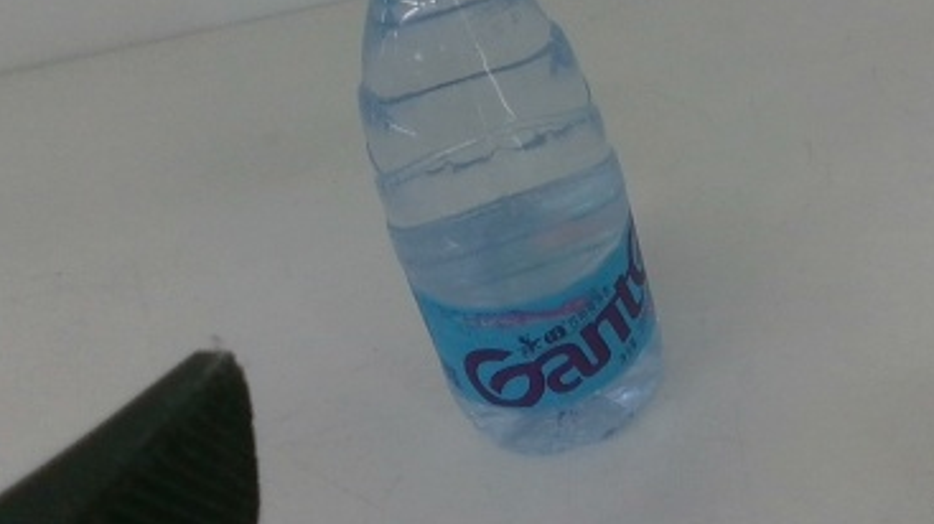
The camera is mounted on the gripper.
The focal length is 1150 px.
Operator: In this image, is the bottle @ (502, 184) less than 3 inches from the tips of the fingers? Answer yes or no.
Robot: No
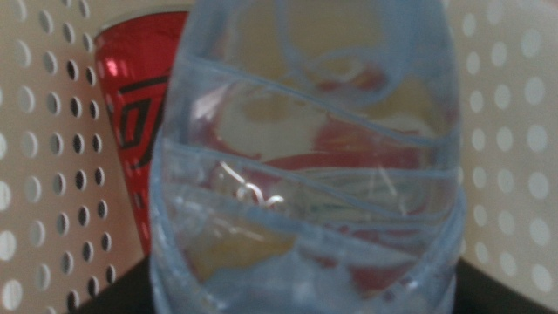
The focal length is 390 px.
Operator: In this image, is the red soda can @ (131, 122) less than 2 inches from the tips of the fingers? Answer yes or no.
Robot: No
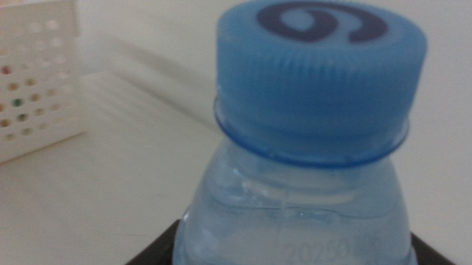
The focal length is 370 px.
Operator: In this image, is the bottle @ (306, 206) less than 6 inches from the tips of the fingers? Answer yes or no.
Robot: No
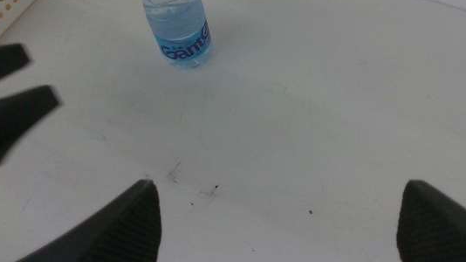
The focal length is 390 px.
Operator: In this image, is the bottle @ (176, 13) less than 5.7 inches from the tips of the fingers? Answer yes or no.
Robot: No
